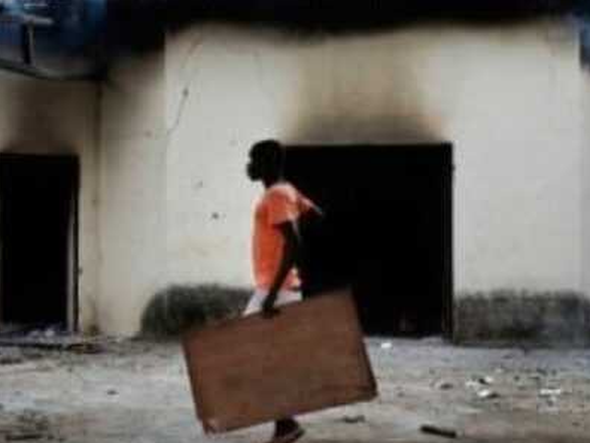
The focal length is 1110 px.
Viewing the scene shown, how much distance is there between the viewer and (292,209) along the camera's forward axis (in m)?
5.88

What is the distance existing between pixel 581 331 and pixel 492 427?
4.50 metres

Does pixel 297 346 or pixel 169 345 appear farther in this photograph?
pixel 169 345

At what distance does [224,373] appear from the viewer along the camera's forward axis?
18.7ft

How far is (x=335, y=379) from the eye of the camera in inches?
223

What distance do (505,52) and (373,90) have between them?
1386 millimetres

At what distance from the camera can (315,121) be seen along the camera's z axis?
11635 millimetres

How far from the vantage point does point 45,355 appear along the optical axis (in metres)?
10.7

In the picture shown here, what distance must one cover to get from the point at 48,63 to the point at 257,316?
7278mm

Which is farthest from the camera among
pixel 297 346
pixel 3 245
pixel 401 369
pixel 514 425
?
pixel 3 245

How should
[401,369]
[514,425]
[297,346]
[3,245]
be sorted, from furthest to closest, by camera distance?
[3,245], [401,369], [514,425], [297,346]

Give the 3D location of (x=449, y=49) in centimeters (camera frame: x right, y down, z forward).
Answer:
(158, -176, 1146)

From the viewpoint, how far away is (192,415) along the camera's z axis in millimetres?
7470

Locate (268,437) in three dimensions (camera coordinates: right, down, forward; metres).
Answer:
(-0.16, 1.28, 6.58)

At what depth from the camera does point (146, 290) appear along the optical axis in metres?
12.1

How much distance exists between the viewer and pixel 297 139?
38.3 ft

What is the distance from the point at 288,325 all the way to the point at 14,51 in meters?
7.33

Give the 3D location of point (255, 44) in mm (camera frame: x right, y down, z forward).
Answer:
(-419, -1885, 11729)

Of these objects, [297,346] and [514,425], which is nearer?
[297,346]

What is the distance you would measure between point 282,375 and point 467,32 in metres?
6.62

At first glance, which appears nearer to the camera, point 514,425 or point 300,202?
point 300,202

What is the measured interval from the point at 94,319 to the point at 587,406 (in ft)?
19.9

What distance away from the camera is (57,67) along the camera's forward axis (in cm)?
1212
